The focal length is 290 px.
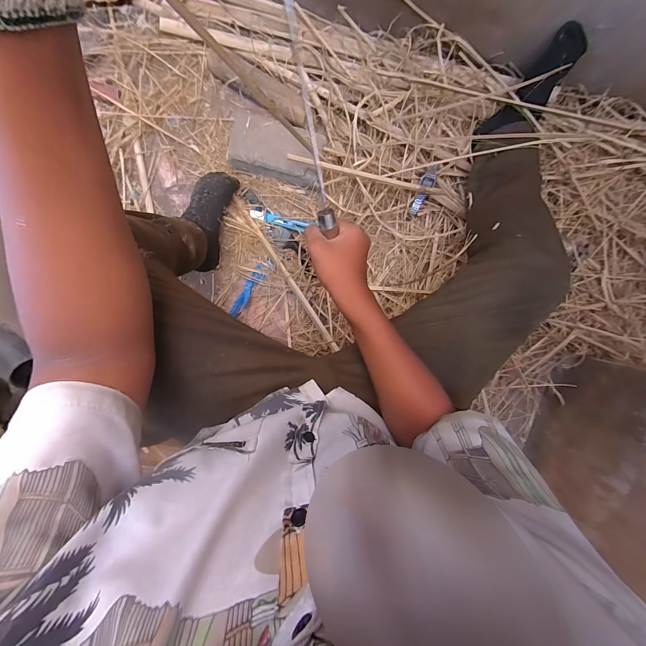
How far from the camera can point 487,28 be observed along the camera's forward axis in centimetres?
57.8

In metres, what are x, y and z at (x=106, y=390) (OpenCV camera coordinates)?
(-0.165, 0.051, 0.222)

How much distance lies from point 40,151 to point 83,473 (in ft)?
0.626

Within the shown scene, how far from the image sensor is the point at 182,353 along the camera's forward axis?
0.331 meters

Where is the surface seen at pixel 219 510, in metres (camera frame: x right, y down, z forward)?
(-0.068, 0.124, 0.192)

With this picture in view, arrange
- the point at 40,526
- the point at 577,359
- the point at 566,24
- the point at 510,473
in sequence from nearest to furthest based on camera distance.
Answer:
1. the point at 40,526
2. the point at 510,473
3. the point at 566,24
4. the point at 577,359

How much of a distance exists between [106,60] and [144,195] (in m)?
0.283

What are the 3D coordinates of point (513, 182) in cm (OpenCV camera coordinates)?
(36.8, -27.3, 56.3)

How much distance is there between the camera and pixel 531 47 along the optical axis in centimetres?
58.1

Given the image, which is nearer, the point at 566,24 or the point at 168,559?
the point at 168,559

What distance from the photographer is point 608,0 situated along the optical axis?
48.0cm

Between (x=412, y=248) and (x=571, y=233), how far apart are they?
14.31 inches

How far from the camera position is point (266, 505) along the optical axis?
0.206 m

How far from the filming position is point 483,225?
52.7 centimetres

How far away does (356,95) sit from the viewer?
644mm

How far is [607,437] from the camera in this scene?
0.573 meters

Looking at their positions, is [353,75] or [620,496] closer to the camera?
[620,496]

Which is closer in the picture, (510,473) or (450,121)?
(510,473)

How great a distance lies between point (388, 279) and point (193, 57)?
2.197ft

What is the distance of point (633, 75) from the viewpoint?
0.571 m

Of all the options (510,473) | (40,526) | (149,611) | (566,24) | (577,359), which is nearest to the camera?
(149,611)

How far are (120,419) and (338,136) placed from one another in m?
0.690

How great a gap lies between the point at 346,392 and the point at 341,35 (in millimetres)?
777
